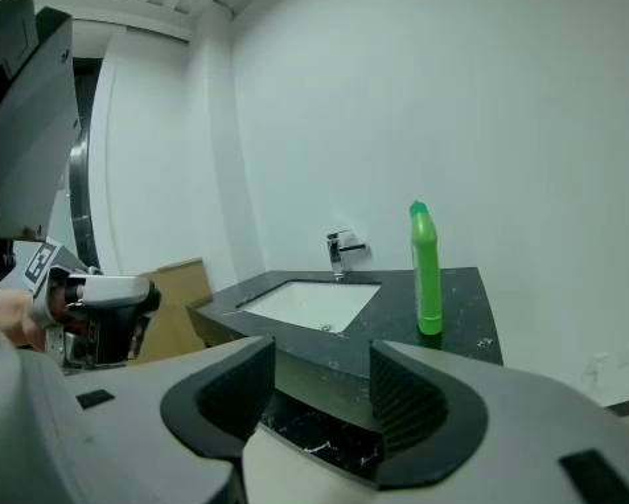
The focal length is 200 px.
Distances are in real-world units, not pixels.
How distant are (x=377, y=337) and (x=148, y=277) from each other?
114.8 cm

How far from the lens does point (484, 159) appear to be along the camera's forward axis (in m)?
0.453

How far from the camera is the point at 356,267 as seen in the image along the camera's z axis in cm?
81.9

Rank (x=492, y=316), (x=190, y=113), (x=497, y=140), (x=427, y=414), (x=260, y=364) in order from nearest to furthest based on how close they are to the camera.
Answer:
(x=427, y=414) → (x=260, y=364) → (x=492, y=316) → (x=497, y=140) → (x=190, y=113)

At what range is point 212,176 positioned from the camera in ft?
3.122

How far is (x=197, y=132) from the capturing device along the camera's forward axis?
38.11 inches

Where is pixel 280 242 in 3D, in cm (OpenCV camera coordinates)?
(-17.8, -4.8, 104.6)

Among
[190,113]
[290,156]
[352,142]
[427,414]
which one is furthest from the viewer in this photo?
[190,113]

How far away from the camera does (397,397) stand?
0.269 ft

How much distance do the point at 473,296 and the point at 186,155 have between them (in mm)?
1548

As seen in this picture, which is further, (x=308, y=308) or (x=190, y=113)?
(x=190, y=113)

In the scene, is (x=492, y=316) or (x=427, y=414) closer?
(x=427, y=414)

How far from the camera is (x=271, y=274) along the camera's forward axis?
41.24 inches

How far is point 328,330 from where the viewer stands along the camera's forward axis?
43.8cm

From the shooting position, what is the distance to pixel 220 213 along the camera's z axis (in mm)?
973

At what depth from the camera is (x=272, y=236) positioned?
3.501 feet

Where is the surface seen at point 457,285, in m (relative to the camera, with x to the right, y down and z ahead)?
(0.384, 0.093, 0.462)

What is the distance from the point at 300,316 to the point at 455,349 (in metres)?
0.380

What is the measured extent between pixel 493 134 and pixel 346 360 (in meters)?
0.726

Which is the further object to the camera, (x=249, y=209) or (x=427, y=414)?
(x=249, y=209)

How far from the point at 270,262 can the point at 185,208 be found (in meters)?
0.630

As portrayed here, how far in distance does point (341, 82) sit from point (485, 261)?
849 millimetres

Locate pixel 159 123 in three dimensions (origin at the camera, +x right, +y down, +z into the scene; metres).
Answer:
(-0.966, -0.772, 0.924)
